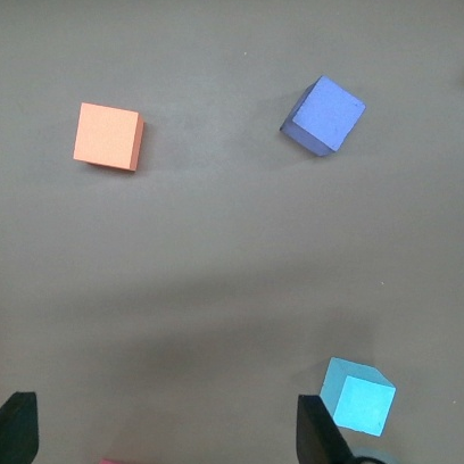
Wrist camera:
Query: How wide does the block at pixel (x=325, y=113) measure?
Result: Around 6.4 cm.
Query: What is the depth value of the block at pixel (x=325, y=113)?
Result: Around 46.1 cm.
